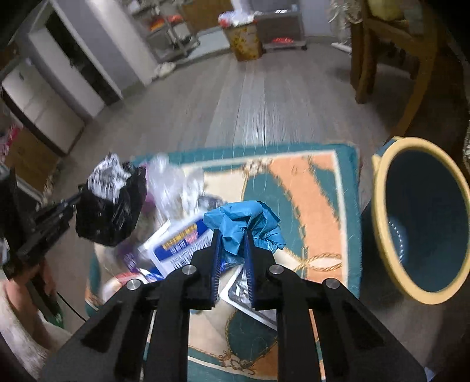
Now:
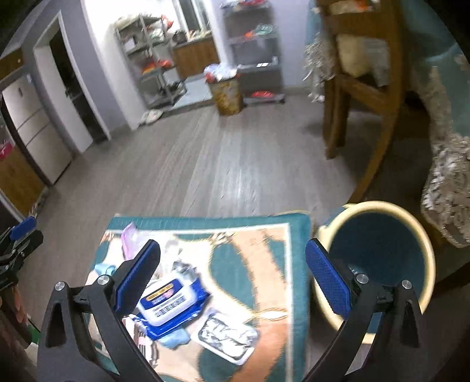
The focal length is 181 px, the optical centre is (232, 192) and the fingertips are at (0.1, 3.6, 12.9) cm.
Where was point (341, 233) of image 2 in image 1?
[392, 168]
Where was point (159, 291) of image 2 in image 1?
[179, 235]
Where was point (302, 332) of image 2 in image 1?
[358, 286]
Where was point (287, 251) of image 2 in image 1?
[338, 183]
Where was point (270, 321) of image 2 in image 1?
[322, 272]
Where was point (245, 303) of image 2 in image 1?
[290, 248]
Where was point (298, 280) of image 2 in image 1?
[352, 219]
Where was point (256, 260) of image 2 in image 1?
[302, 192]
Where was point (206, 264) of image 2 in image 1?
[240, 199]
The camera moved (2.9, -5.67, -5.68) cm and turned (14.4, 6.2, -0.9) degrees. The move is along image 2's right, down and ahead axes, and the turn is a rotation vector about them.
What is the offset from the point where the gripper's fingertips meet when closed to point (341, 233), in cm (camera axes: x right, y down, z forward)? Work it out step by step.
Same point in image 1: (392, 168)
Lens distortion: too large to triangulate
Depth by eye ≈ 28.9 cm
Right of the camera ≈ 20.4 cm
Down from the camera ≈ 7.6 cm
From the fingertips = (right, down, depth) - fingertips = (20.4, 7.6, 28.9) - (0.1, 3.6, 12.9) = (20.3, 4.0, 16.0) cm
Is that point where the fingertips would close? no
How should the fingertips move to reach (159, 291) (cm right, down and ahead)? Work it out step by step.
Same point in image 1: (179, 235)
Lens distortion: too large to triangulate
Depth by eye ≈ 24.4 cm
Right of the camera ≈ -11.9 cm
Down from the camera ≈ 16.0 cm
From the fingertips = (right, down, depth) - fingertips = (-11.9, 16.0, 24.4) - (0.1, 3.6, 12.9) = (-12.0, 12.4, 11.5) cm
Is that point where the fingertips would close? no
